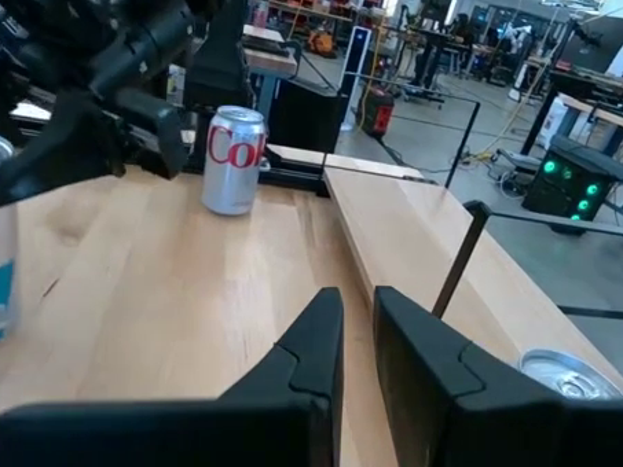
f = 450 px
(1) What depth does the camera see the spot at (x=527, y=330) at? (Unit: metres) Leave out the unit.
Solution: 0.397
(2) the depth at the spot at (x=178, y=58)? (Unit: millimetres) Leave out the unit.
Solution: 370
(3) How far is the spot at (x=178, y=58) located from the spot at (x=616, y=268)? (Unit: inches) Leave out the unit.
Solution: 126.7
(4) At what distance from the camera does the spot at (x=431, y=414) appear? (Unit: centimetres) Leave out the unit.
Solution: 6.9
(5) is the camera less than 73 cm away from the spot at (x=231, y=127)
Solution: yes
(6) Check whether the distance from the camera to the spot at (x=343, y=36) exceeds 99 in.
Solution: yes
